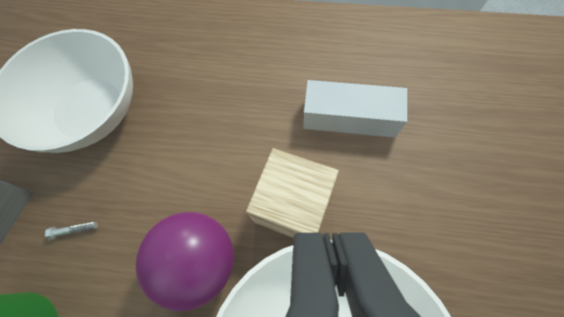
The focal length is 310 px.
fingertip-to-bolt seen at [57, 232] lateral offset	Left 20.2 centimeters.
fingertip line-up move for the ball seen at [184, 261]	Left 7.5 centimeters, then down 6.2 centimeters.
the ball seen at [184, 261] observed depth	19.0 centimeters.
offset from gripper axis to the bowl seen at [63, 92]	Left 23.3 centimeters, then up 2.3 centimeters.
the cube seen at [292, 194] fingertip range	11.7 centimeters.
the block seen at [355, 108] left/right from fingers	Right 4.7 centimeters.
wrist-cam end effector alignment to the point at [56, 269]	Left 20.1 centimeters, then down 10.9 centimeters.
